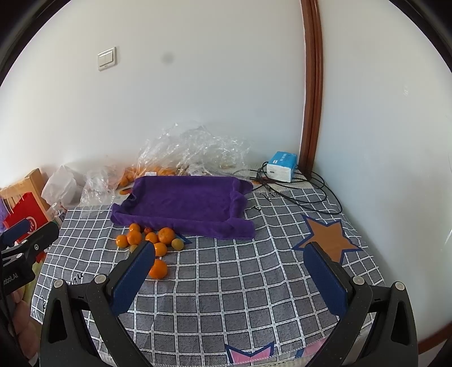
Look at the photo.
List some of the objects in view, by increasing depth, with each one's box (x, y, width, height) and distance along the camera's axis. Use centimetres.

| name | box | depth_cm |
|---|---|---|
| gray checkered tablecloth | [31, 191, 352, 175] | 27.4 |
| orange fruit | [148, 259, 20, 20] | 29.2 |
| orange fruit | [154, 242, 13, 15] | 34.3 |
| orange fruit | [116, 234, 13, 14] | 35.0 |
| orange fruit | [127, 230, 15, 15] | 35.5 |
| orange fruit | [171, 238, 13, 13] | 36.0 |
| orange fruit | [145, 232, 14, 12] | 36.5 |
| orange fruit | [158, 227, 18, 18] | 36.7 |
| orange fruit | [129, 223, 12, 9] | 38.6 |
| purple towel | [111, 176, 144, 63] | 48.1 |
| clear plastic bag | [80, 165, 45, 41] | 50.3 |
| blue white box | [266, 151, 31, 31] | 56.3 |
| black cable | [250, 162, 93, 53] | 60.6 |
| clear plastic bag | [136, 124, 114, 56] | 61.5 |

